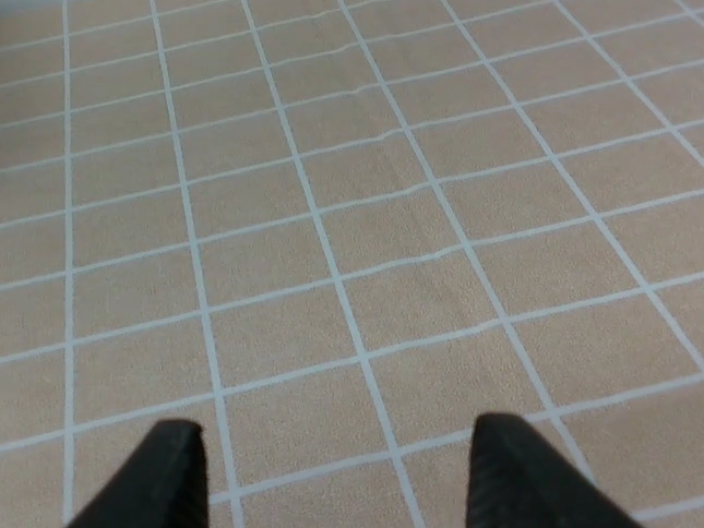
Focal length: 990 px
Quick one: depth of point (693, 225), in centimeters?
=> 35.2 cm or so.
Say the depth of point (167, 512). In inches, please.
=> Estimated at 3.7 in.
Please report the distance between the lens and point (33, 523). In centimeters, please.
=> 28.4 cm, roughly.
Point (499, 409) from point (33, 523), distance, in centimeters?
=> My estimate is 14.0 cm.
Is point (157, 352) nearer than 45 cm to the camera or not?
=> Yes
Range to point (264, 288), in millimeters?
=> Estimated at 350 mm.
